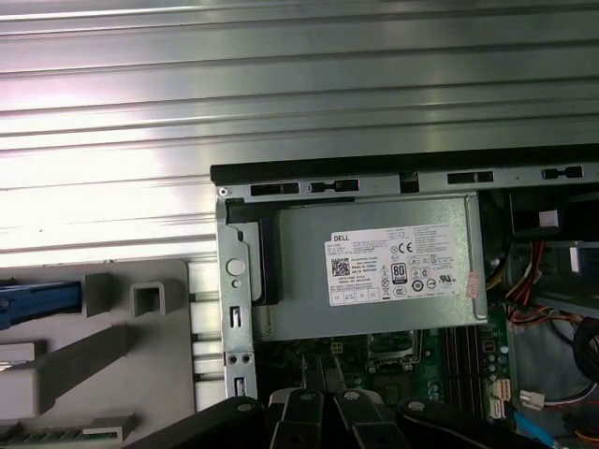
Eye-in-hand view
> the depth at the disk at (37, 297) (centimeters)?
about 27.4 centimeters
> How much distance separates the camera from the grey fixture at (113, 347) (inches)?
about 13.2 inches
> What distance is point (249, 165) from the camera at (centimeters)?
about 20.6 centimeters
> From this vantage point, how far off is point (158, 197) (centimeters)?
about 37.4 centimeters
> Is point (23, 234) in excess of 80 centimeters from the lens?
no
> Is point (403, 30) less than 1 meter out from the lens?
yes
